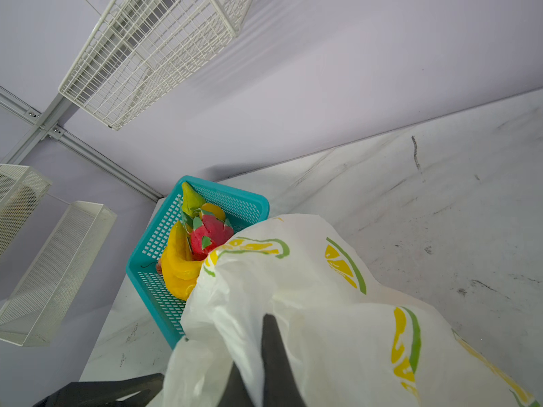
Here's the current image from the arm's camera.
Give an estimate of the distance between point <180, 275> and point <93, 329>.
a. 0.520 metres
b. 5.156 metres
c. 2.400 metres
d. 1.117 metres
a.
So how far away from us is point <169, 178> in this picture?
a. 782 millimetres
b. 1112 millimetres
a.
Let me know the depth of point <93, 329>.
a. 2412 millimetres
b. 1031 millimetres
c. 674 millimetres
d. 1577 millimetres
c.
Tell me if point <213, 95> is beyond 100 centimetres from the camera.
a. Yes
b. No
b.
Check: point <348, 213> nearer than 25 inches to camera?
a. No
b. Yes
b.
